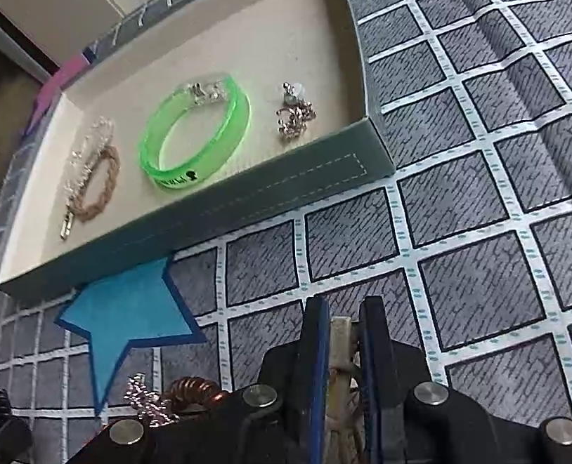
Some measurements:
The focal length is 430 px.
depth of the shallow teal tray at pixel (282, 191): 18.2 cm
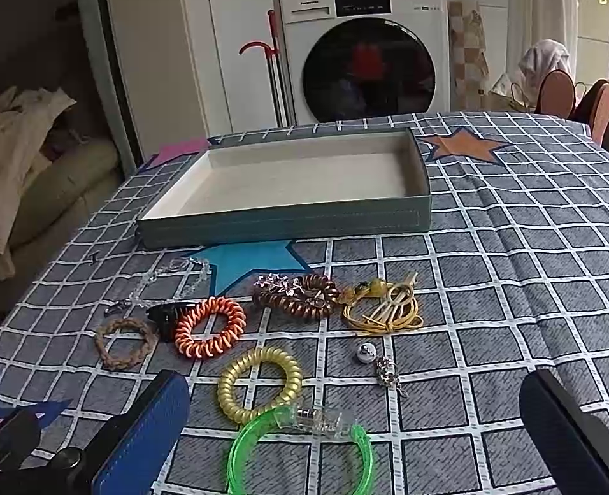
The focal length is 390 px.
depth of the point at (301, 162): 52.4 cm
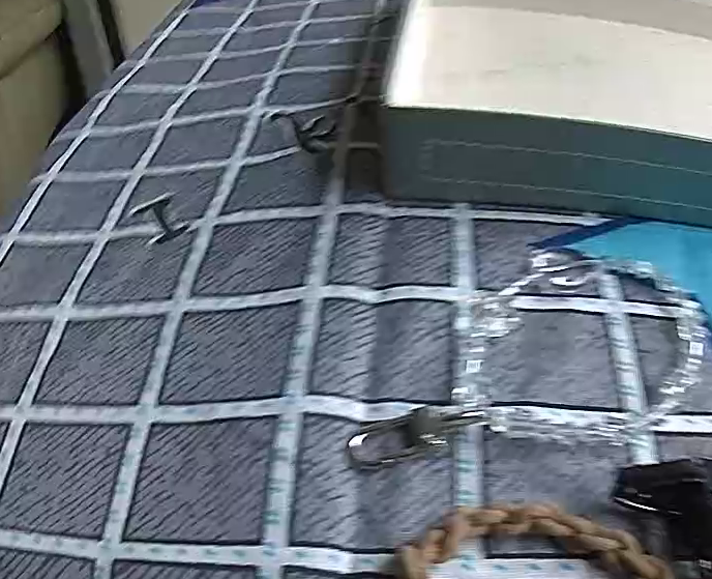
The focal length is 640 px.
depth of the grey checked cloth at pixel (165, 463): 15.1 cm
